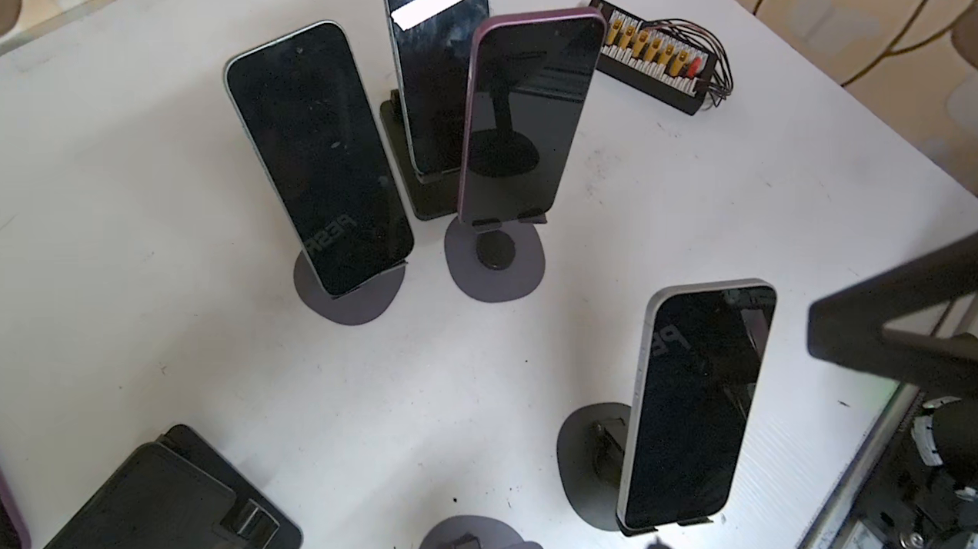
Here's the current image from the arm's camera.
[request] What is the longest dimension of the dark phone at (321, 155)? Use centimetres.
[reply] ~14.4 centimetres.
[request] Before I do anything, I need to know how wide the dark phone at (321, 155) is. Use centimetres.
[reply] ~6.8 centimetres.
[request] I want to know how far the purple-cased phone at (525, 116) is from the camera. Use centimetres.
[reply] ~30.2 centimetres.
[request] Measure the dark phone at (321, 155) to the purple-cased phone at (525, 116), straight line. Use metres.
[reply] ~0.121 metres.
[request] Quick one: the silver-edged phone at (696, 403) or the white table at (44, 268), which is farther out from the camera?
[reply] The white table.
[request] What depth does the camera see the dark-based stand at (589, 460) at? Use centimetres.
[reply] ~37.4 centimetres.
